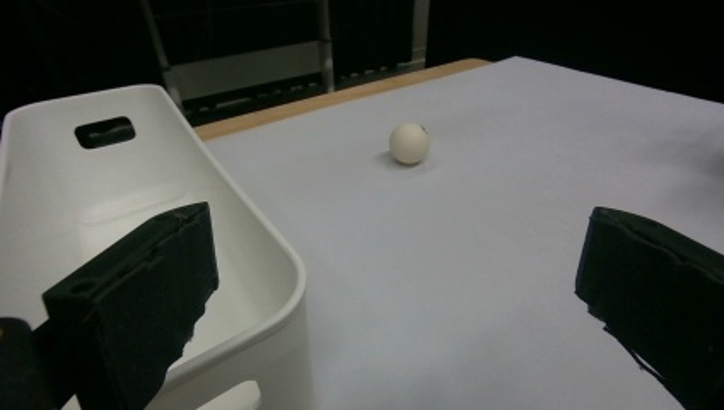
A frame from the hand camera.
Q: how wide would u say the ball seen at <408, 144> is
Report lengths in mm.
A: about 38 millimetres
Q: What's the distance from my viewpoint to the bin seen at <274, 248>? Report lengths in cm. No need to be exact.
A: about 15 centimetres
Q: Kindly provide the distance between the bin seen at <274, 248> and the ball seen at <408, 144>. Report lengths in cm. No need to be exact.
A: about 23 centimetres
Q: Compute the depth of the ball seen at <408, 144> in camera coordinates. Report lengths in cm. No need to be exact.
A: about 35 centimetres
